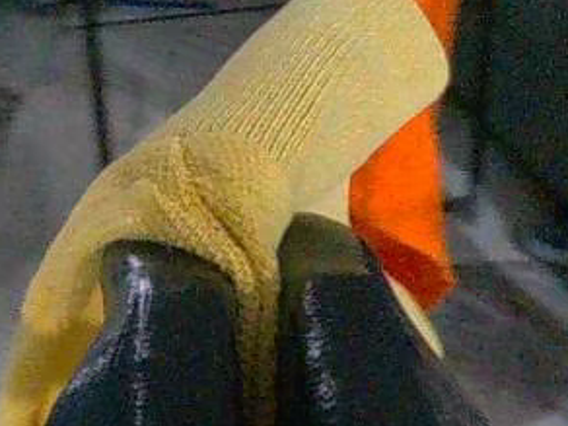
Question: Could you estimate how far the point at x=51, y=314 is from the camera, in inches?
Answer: 3.7 inches

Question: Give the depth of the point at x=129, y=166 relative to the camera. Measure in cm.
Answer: 8.6 centimeters

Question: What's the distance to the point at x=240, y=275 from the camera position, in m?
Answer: 0.074 meters

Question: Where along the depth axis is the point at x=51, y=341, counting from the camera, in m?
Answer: 0.094 meters

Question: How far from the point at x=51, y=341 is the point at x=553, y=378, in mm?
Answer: 974 millimeters

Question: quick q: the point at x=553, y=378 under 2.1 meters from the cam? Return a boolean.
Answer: True

